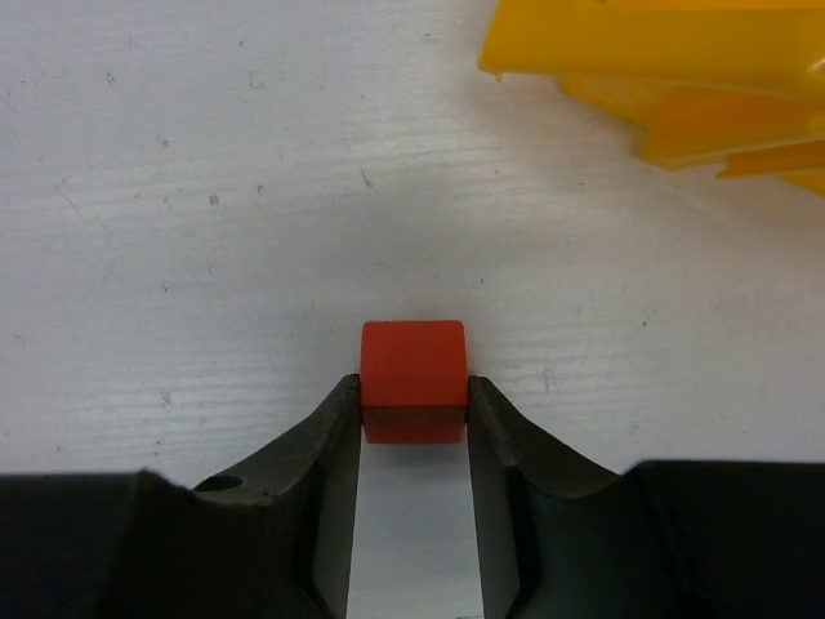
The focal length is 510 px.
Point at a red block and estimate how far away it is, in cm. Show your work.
Position in the image: (413, 361)
Endpoints: (414, 320), (414, 442)
Apparent span = 442 - 320 = 122 px
True span ≈ 3.6 cm
Depth = focal length × true span / apparent span = 510 × 3.6 / 122 = 15.0 cm
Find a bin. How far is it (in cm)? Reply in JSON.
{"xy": [670, 78], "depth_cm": 8.4}
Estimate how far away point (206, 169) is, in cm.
14.3
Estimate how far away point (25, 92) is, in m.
0.138
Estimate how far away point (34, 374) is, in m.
0.154
